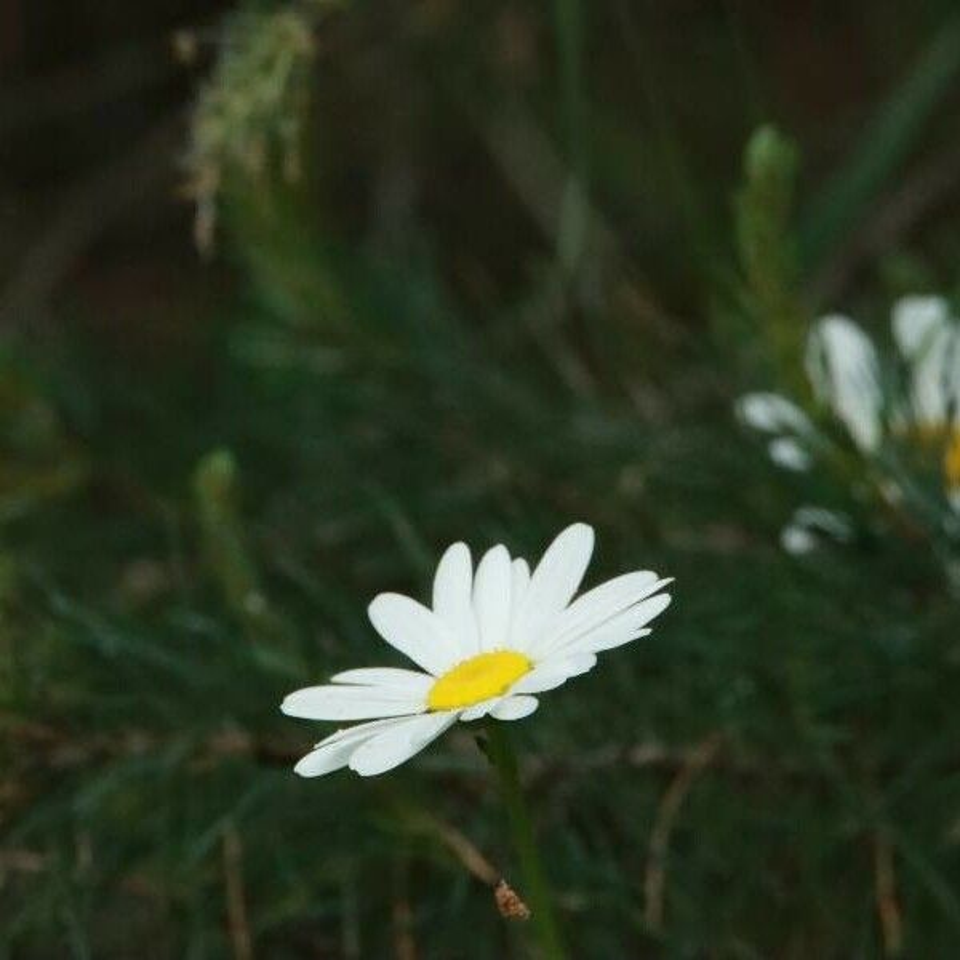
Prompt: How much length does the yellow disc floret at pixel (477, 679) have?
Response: 0.012 m.

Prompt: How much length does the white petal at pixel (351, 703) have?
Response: 0.017 m.

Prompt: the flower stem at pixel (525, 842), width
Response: 0.002 m.

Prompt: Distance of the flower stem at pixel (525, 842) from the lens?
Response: 0.365 m.

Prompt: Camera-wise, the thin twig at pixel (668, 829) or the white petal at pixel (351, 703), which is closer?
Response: The white petal.

